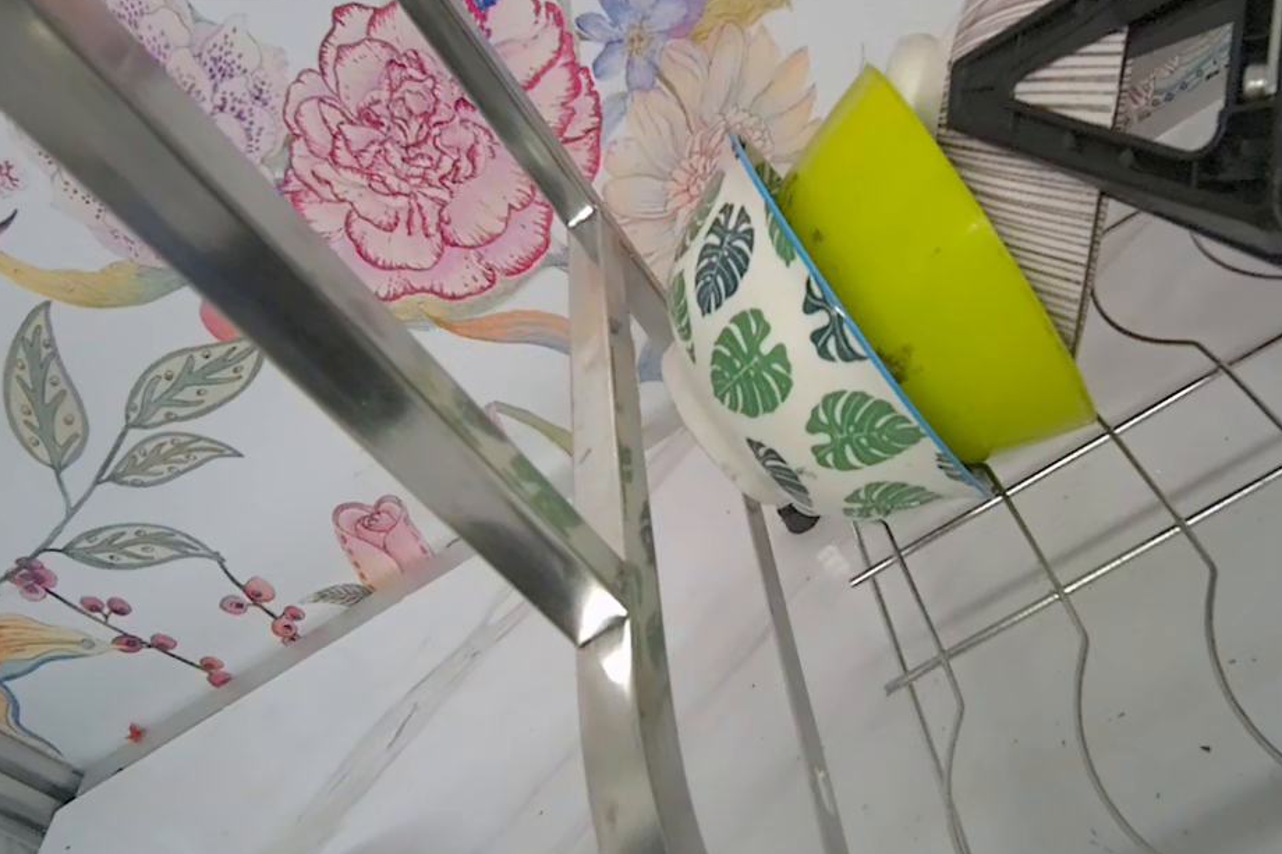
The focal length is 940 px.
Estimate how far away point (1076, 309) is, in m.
0.216
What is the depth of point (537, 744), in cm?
38.1
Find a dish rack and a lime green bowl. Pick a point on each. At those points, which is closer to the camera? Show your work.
Dish rack: pixel (64, 78), depth: about 10.4 cm
Lime green bowl: pixel (900, 241), depth: about 22.1 cm
Compare the depths: 10.4 < 22.1
Closer: dish rack
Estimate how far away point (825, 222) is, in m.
0.236
